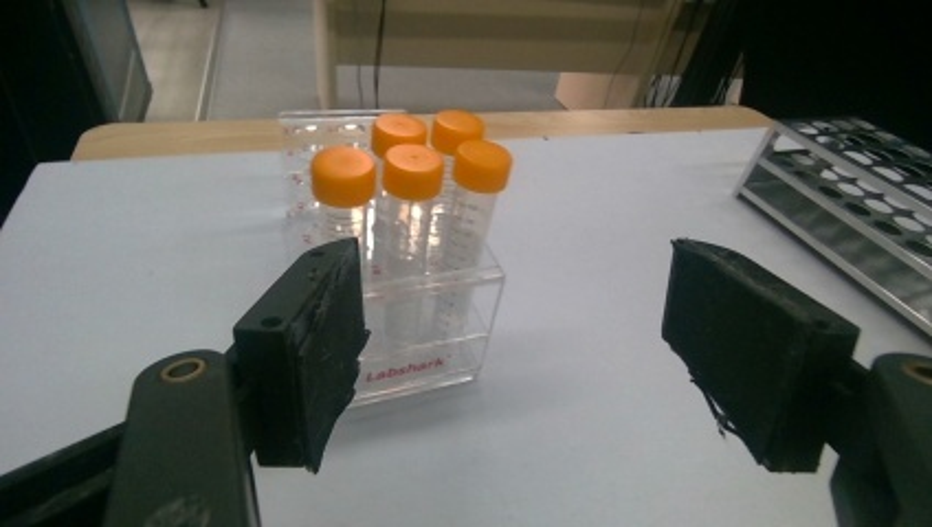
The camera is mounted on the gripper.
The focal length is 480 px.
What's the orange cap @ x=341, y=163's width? about 0.019m
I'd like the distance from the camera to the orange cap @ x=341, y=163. about 0.152m
